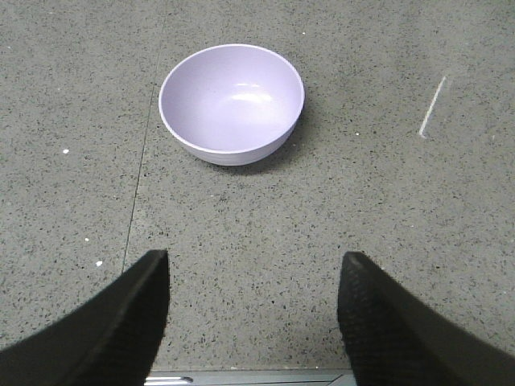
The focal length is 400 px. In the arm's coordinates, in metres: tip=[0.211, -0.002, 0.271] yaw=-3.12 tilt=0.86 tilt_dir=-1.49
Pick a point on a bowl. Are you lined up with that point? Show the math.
Bowl: at (231, 100)
Where the gripper would land if lowered vertically: (268, 347)
Offset right in the picture ≈ -0.038 m
Offset up in the picture ≈ 0.239 m
Picture right, in the arm's axes = (cos(yaw), sin(yaw)) = (cos(-3.12), sin(-3.12)) = (-1.000, -0.022)
Picture up, in the arm's axes = (-sin(yaw), cos(yaw)) = (0.022, -1.000)
Move = offset right × picture right + offset up × picture up = -0.038 × (-1.000, -0.022) + 0.239 × (0.022, -1.000) = (0.043, -0.238) m
New position = tip + move = (0.211, -0.002) + (0.043, -0.238) = (0.254, -0.240) m
Distance to move = √(0.043² + (-0.238)²) = 0.242 m
Lined up (within 0.02 m)? 0.242 ≥ 0.02, so no
